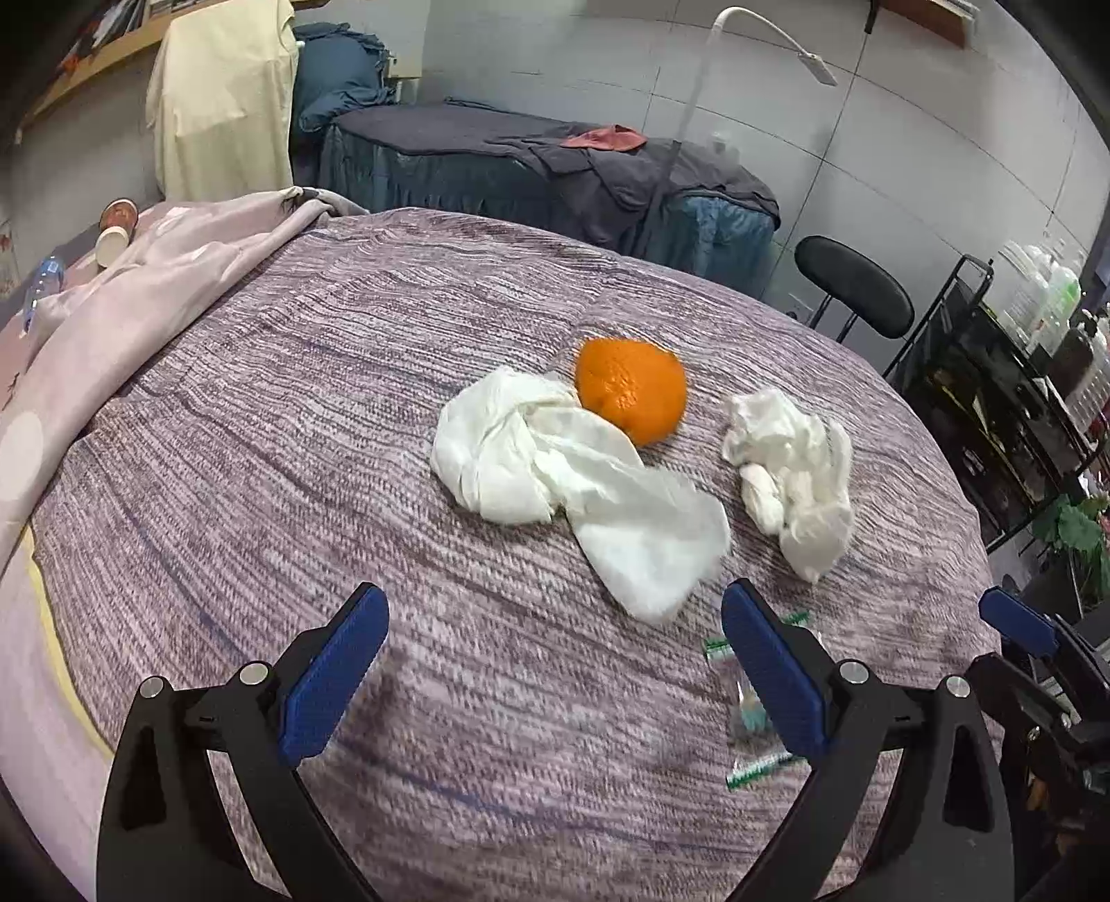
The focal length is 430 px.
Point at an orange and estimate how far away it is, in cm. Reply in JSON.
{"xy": [630, 390], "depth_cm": 18.0}
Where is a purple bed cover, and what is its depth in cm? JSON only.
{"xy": [278, 430], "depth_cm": 18.5}
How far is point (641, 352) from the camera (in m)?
0.19
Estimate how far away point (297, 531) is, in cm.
15.3
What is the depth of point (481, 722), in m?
0.12
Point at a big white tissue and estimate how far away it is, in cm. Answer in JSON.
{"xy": [556, 479], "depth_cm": 15.6}
